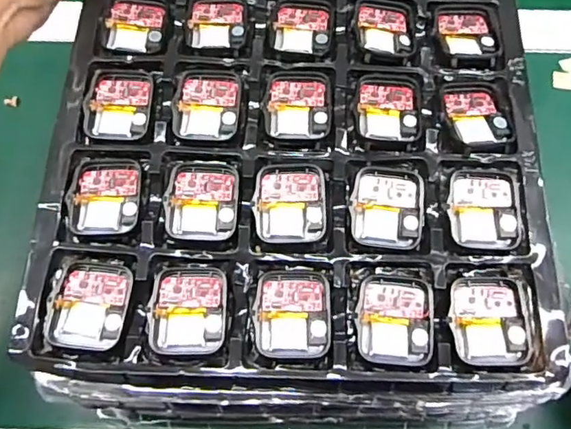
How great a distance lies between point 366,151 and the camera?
0.289 metres

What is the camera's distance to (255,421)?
1.111ft

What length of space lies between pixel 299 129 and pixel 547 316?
0.159 meters

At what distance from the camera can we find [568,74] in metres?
0.419

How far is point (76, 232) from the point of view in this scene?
28.0 centimetres

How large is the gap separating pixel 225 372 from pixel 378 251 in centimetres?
9.6

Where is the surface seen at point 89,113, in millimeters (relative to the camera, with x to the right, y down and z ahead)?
(-110, -57, 301)

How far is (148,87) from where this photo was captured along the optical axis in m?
0.304

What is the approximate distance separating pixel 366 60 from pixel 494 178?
99mm

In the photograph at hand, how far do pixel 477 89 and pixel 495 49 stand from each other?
0.094 feet

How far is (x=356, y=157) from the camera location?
286 millimetres

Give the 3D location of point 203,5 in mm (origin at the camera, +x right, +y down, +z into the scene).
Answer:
(-51, -129, 325)

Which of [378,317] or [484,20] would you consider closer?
[378,317]

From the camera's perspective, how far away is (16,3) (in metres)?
0.283

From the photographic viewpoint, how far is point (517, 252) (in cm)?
27.0

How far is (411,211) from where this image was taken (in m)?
0.277

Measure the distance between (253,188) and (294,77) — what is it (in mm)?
72

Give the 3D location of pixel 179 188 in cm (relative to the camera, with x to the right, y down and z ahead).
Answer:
(-5.6, -1.4, 28.5)

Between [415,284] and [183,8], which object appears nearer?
[415,284]

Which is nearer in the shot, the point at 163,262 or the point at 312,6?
the point at 163,262

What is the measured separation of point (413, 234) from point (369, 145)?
0.180 ft
